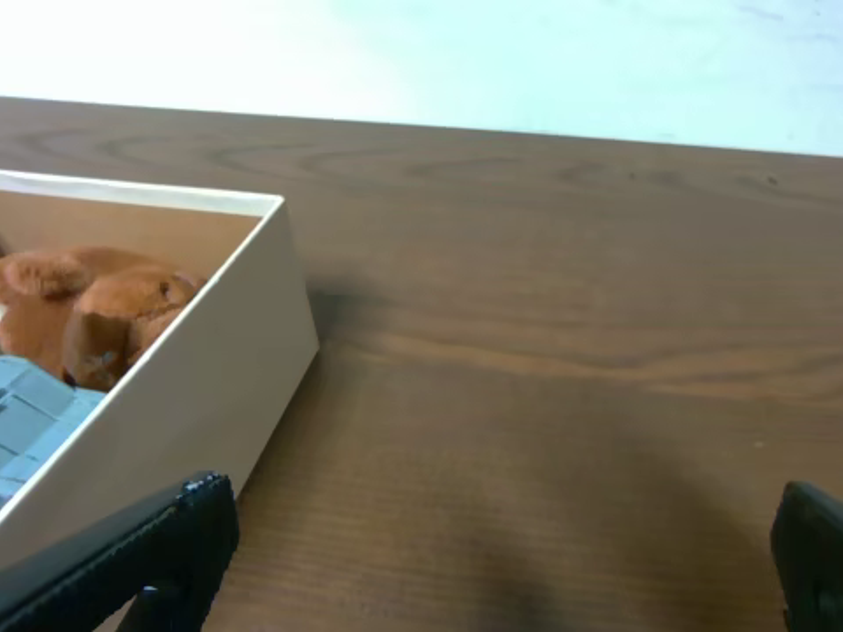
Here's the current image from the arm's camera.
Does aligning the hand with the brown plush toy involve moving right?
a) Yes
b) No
b) No

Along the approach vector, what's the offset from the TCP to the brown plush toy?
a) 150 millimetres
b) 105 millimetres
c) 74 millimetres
a) 150 millimetres

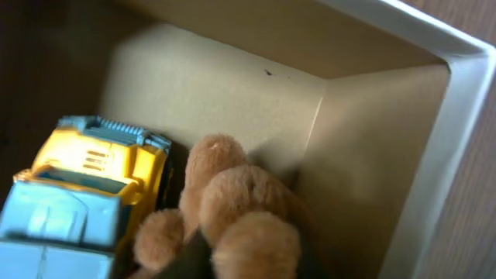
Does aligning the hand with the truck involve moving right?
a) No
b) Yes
a) No

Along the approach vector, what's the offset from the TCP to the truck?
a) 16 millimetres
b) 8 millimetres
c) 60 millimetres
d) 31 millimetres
d) 31 millimetres

